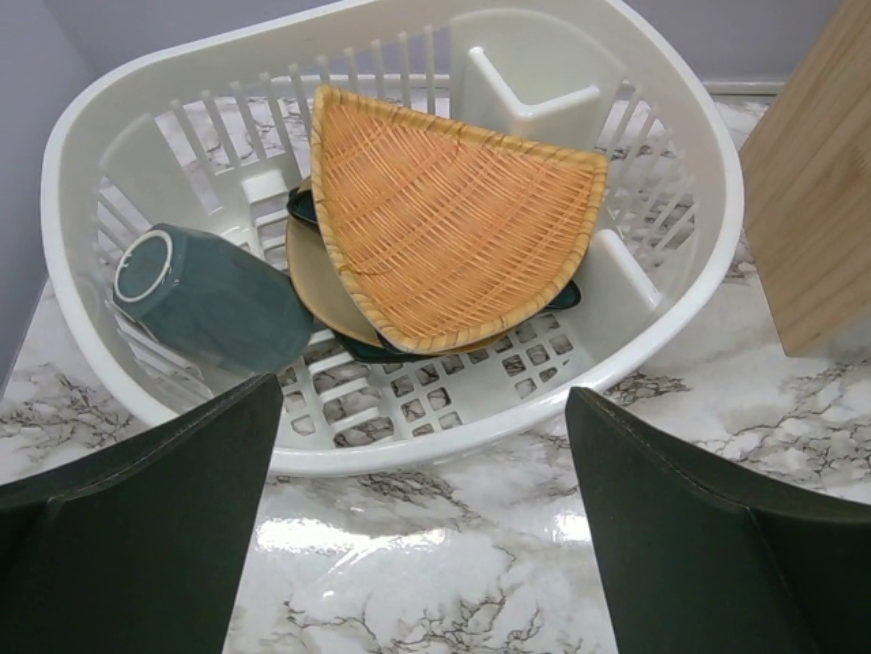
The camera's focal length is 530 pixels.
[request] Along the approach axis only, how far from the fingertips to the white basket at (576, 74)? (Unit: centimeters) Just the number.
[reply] 35.2
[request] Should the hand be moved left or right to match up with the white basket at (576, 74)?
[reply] right
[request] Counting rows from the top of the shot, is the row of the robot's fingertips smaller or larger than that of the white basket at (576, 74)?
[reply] larger
